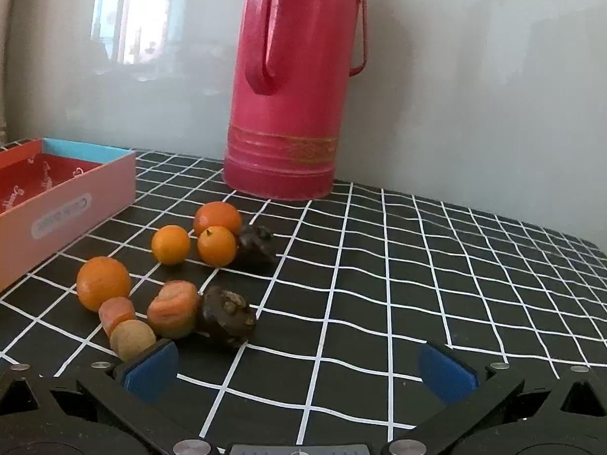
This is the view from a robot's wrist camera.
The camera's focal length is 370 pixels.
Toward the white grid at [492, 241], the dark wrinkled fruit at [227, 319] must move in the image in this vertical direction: up.
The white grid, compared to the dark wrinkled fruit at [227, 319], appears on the right side in the image.
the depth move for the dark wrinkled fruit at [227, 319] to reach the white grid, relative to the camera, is farther
